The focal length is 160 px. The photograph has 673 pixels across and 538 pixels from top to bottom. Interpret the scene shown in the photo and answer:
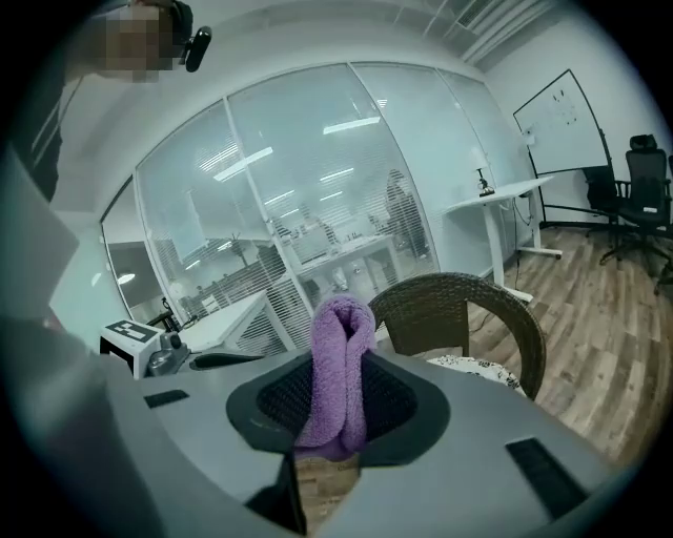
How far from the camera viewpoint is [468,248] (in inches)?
48.56

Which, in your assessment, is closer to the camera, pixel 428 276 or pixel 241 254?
pixel 428 276

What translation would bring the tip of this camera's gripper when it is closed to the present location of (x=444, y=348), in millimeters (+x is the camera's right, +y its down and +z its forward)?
(378, 223, 363)

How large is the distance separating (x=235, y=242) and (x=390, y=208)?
3.806ft

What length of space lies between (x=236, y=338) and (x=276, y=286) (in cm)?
57.0

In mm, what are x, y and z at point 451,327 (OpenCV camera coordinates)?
(372, 189, 446)

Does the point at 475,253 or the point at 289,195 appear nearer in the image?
the point at 289,195

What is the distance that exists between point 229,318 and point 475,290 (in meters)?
0.99

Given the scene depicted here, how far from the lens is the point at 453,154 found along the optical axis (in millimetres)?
1072

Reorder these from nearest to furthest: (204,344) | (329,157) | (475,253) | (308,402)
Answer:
(308,402) < (204,344) < (329,157) < (475,253)

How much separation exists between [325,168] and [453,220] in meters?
1.14

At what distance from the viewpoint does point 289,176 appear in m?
0.97

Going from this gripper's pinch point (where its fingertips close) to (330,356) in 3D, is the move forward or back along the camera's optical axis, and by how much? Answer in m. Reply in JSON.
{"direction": "back", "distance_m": 0.020}

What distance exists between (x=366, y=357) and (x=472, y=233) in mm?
1715

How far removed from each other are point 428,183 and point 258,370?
4.879 feet

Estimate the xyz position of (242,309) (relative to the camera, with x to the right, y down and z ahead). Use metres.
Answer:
(-0.509, 0.207, 0.749)

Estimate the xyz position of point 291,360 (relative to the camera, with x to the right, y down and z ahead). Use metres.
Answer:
(-0.027, 0.052, 0.082)

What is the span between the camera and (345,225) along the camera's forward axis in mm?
1101

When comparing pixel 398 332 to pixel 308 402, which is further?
pixel 398 332

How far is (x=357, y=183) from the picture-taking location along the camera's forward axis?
3.442 feet

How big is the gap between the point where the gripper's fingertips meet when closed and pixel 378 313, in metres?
0.44

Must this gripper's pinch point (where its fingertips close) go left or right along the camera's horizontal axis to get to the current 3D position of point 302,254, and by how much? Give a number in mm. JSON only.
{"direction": "left", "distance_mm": 252}

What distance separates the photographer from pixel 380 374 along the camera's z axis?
76 millimetres

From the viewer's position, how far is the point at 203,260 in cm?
98.7

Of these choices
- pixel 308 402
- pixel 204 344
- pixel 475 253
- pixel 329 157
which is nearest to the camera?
pixel 308 402

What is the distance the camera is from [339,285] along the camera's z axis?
118.5cm

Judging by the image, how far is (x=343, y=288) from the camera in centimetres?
119.6
